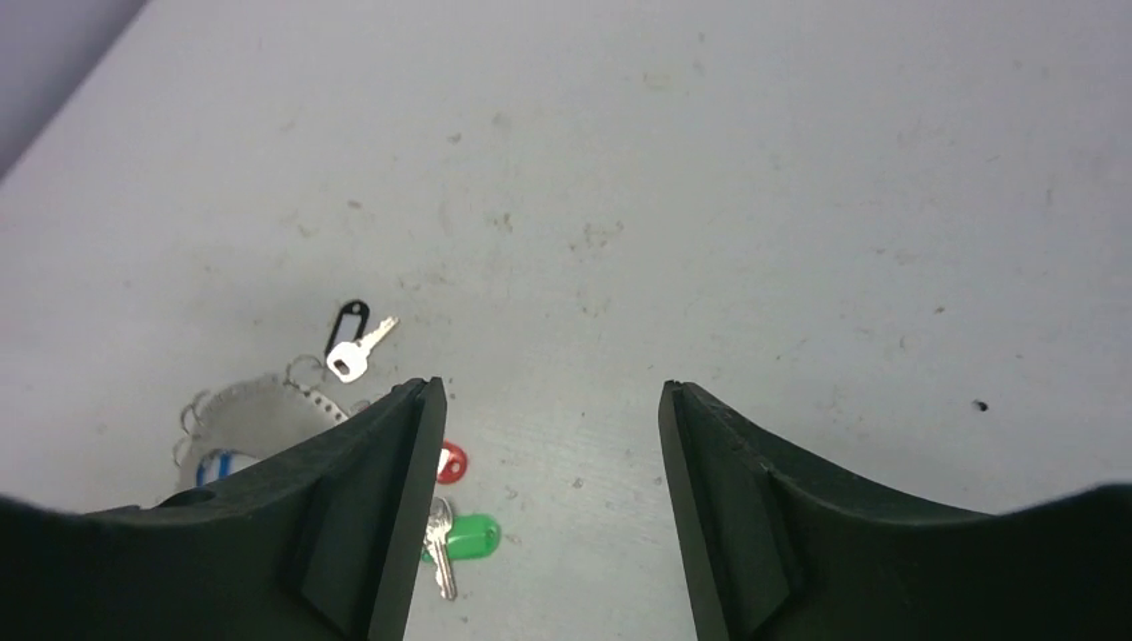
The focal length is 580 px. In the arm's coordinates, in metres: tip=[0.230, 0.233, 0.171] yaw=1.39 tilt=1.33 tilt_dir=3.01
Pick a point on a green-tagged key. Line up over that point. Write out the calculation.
Green-tagged key: pixel (473, 534)
Where the gripper would land: (623, 498)
Error right in the picture: about -0.081 m
Error up in the picture: about -0.017 m
Picture right, in the arm's axes = (cos(yaw), sin(yaw)) = (cos(1.39), sin(1.39)) = (0.180, 0.984)
Picture up, in the arm's axes = (-sin(yaw), cos(yaw)) = (-0.984, 0.180)
Move = error right * picture right + error up * picture up = -0.081 * (0.180, 0.984) + (-0.017) * (-0.984, 0.180) = (0.002, -0.083) m
Target = tip + move = (0.230, 0.233) + (0.002, -0.083) = (0.232, 0.150) m
Distance to move = sqrt(0.002^2 + (-0.083)^2) = 0.083 m
Lined up already (within 0.02 m)? 0.083 >= 0.02, so no
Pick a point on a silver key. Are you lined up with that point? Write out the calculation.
Silver key: pixel (347, 359)
Where the gripper would land: (623, 498)
Error right in the picture: about -0.176 m
Error up in the picture: about 0.093 m
Picture right, in the arm's axes = (cos(yaw), sin(yaw)) = (cos(1.39), sin(1.39)) = (0.180, 0.984)
Picture up, in the arm's axes = (-sin(yaw), cos(yaw)) = (-0.984, 0.180)
Move = error right * picture right + error up * picture up = -0.176 * (0.180, 0.984) + 0.093 * (-0.984, 0.180) = (-0.123, -0.156) m
Target = tip + move = (0.230, 0.233) + (-0.123, -0.156) = (0.107, 0.077) m
Distance to move = sqrt((-0.123)^2 + (-0.156)^2) = 0.199 m
Lined up (within 0.02 m)? 0.199 >= 0.02, so no
